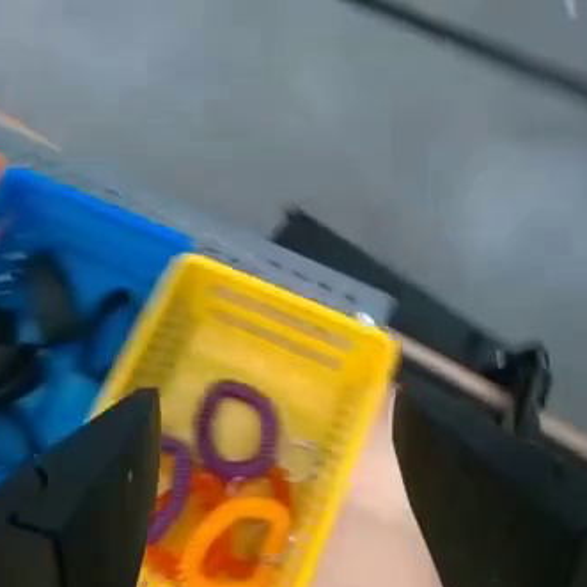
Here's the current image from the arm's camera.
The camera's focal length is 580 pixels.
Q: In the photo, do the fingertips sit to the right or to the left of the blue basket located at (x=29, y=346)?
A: right
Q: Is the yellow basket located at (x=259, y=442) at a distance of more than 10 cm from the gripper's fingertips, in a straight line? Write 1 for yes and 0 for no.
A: 1
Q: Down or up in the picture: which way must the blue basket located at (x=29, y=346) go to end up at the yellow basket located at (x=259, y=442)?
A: down
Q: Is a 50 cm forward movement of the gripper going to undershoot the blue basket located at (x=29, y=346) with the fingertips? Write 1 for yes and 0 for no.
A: 0
